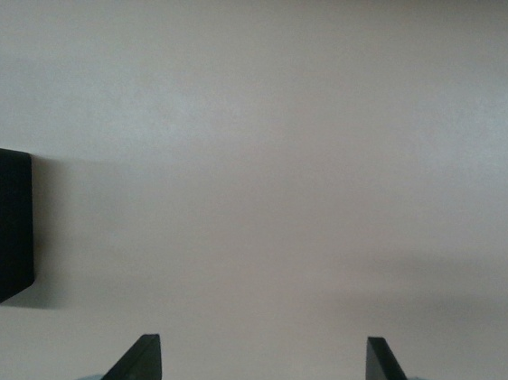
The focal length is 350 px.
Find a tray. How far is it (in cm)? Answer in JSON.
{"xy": [14, 226], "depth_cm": 52.0}
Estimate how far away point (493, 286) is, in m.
0.577
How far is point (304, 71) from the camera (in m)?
0.536
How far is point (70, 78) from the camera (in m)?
0.540
